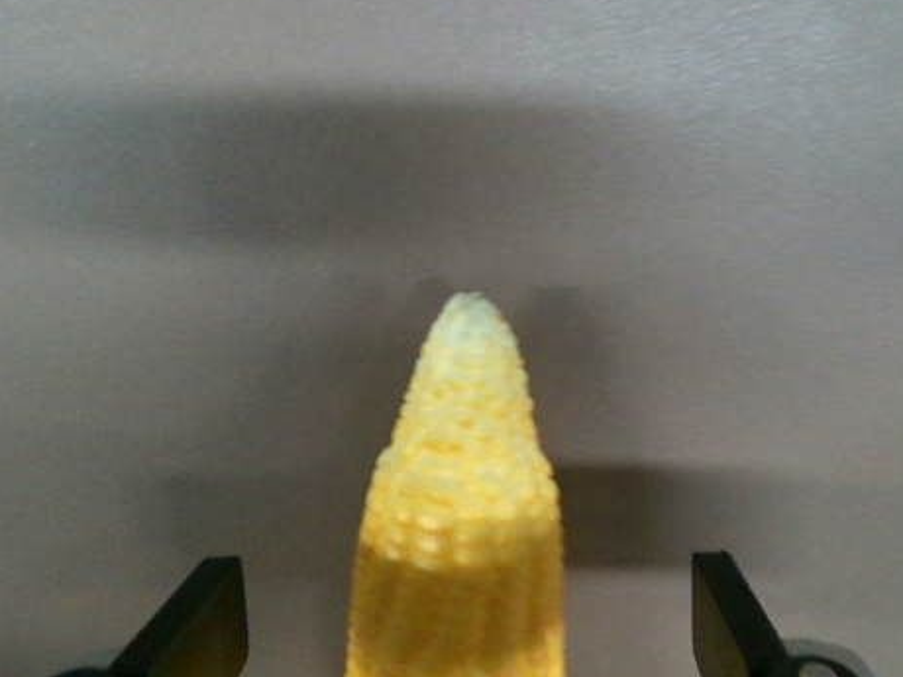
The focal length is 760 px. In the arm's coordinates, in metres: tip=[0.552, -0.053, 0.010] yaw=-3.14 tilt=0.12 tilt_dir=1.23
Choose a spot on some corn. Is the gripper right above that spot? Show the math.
Corn: pixel (458, 589)
Spot straight below the gripper: (471, 564)
Gap right in the picture: about 0.000 m
Gap up in the picture: about 0.014 m, ignoring height (the point only appears below the landing spot because of the viewpoint)
Picture right, in the arm's axes = (cos(yaw), sin(yaw)) = (cos(-3.14), sin(-3.14)) = (-1.000, -0.002)
Picture up, in the arm's axes = (-sin(yaw), cos(yaw)) = (0.002, -1.000)
Move = gap right * picture right + gap up * picture up = 0.000 * (-1.000, -0.002) + 0.014 * (0.002, -1.000) = (0.000, -0.014) m
New position = tip + move = (0.552, -0.053) + (0.000, -0.014) = (0.552, -0.067) m
Distance to move = sqrt(0.000^2 + (-0.014)^2) = 0.014 m
Lined up (within 0.02 m)? 0.014 < 0.02, so yes
